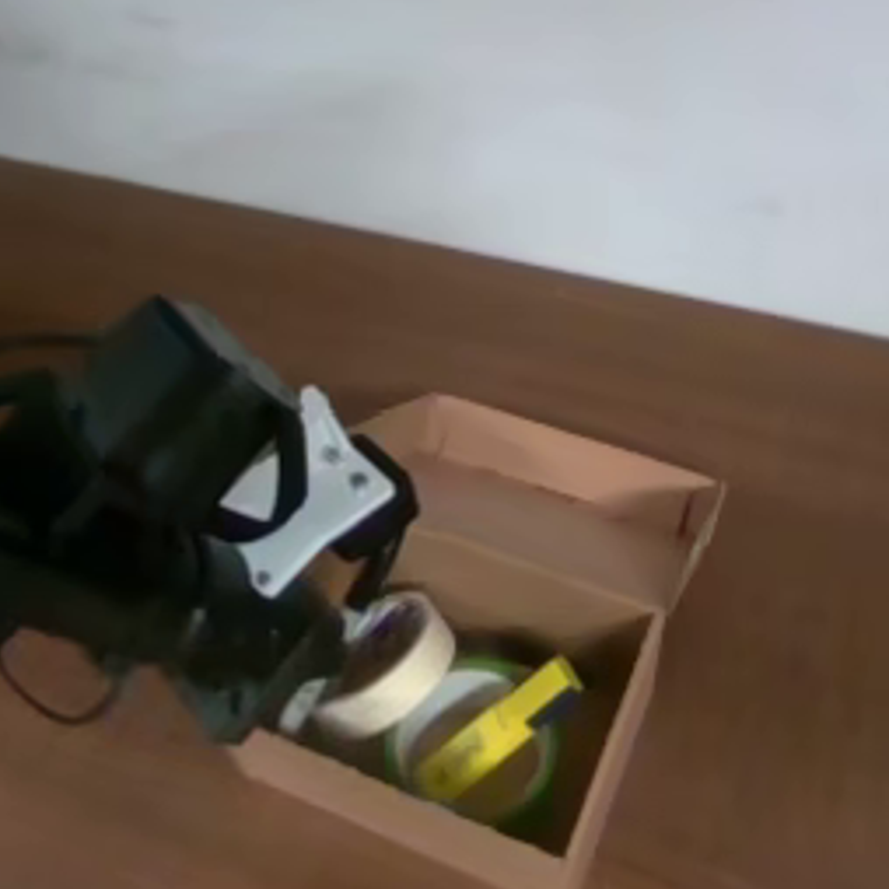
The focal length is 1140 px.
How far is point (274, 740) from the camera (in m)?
0.562
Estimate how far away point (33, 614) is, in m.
0.376
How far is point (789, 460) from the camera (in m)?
0.743
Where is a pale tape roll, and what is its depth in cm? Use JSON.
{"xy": [358, 708], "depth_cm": 58.9}
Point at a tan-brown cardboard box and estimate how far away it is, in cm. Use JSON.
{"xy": [561, 530], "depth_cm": 68.9}
